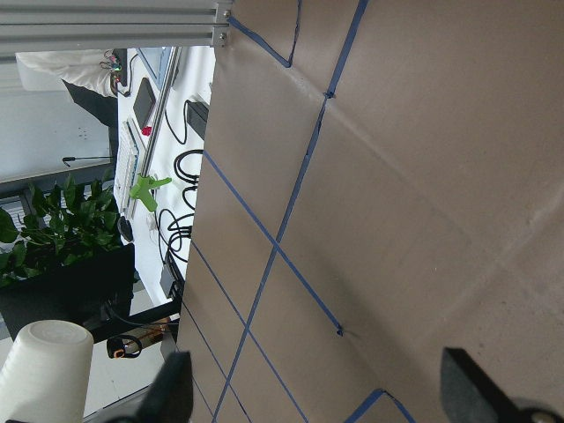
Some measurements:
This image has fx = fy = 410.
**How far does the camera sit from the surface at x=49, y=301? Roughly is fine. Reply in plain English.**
Maybe 100 centimeters.

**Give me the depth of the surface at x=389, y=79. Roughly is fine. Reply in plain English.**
About 38 centimeters.

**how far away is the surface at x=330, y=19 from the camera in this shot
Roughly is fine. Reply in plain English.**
Somewhere near 42 centimeters.

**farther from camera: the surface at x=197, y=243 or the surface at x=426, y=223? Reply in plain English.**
The surface at x=197, y=243.

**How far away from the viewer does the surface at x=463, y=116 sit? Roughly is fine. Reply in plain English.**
About 33 centimeters.

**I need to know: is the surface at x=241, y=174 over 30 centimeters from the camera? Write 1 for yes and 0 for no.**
1

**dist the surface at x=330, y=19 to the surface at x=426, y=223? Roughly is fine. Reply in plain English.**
Around 23 centimeters, point to point.

